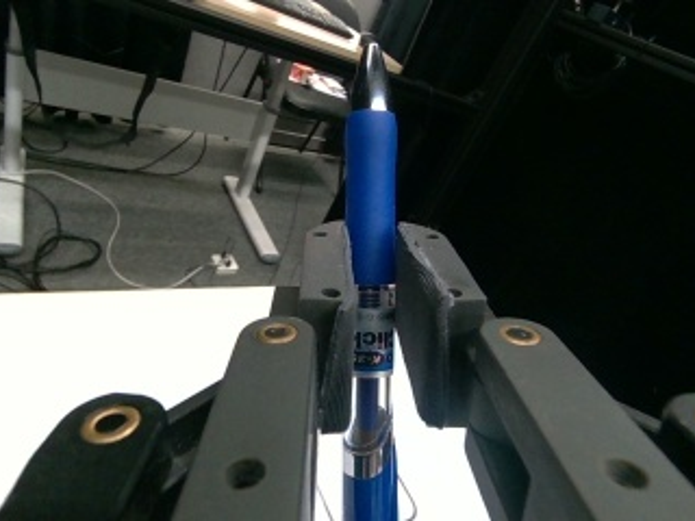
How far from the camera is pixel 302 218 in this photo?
6.287ft

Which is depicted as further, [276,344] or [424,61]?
[424,61]

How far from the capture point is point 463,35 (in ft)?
3.546

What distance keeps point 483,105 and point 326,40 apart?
40.3 cm

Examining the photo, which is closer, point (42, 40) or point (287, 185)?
point (42, 40)

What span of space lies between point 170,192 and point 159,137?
400 millimetres

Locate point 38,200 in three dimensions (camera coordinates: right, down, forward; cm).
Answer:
(-89.7, -17.3, 134.4)

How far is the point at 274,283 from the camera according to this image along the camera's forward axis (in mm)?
1508

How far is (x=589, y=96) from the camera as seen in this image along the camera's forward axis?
1.026m

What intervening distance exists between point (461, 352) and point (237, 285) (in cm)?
139.3

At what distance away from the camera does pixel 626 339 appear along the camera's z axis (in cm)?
96.7

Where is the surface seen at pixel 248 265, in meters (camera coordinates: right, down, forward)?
(-0.320, 0.018, 1.521)

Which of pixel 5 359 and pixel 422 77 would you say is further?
pixel 422 77

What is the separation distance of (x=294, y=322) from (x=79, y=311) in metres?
0.358

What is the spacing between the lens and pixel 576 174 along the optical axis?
1.049m

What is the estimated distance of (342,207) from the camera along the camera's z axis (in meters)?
1.444

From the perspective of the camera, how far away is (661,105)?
0.912 m

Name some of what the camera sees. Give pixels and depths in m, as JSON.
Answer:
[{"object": "blue pen", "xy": [370, 218], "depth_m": 0.108}]
